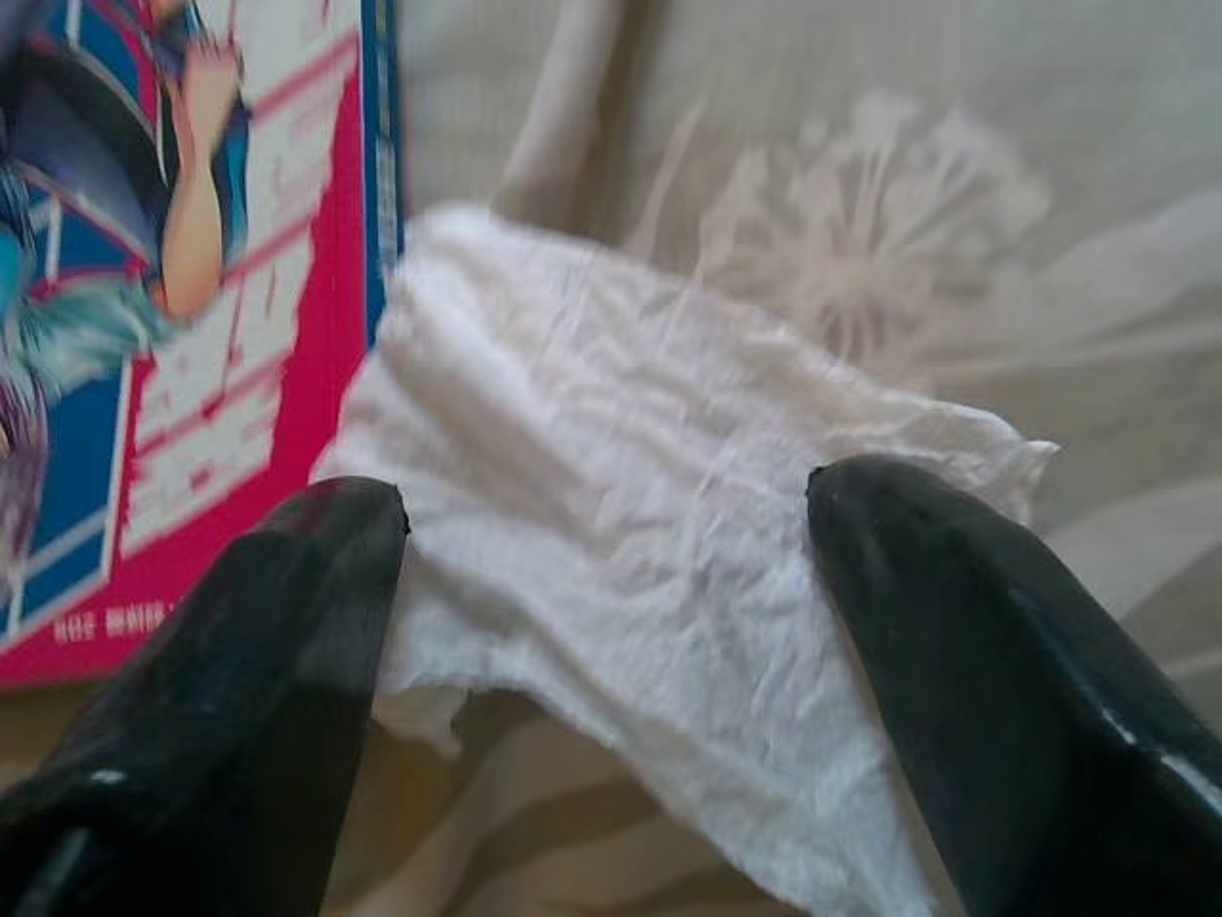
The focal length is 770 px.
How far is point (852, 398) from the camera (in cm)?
11.2
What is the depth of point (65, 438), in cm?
14.0
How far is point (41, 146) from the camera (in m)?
0.158
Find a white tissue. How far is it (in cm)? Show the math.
Position in the image: (631, 575)
Edges: (605, 746), (772, 319)
Apparent size = √((772 − 605)² + (746 − 319)²) = 458 px
Physical size ≈ 6.6 cm
Depth = focal length × physical size ÷ apparent size = 770 × 6.6 ÷ 458 = 11.1 cm
